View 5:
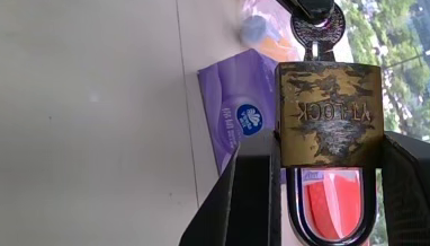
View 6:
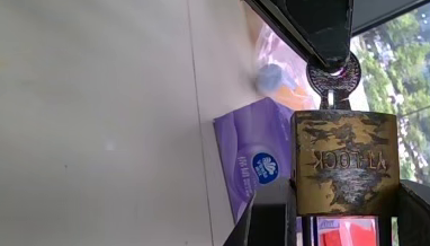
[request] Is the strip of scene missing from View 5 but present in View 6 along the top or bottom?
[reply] Top
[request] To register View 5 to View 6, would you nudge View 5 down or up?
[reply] Down
